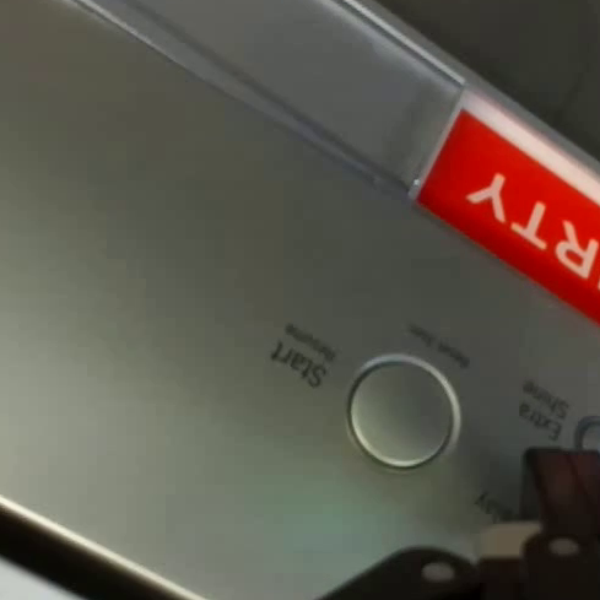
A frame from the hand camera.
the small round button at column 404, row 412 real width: 0.021 m.
